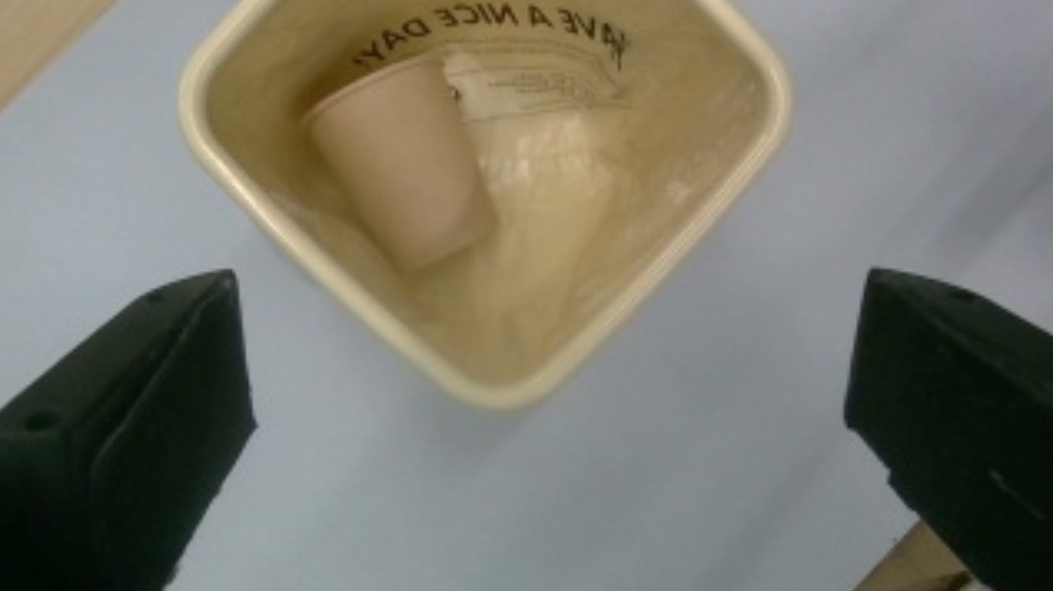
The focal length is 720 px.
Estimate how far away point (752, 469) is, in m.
0.387
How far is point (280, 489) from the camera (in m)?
0.371
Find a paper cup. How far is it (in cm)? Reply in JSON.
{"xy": [383, 127], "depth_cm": 30.2}
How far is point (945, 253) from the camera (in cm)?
39.2
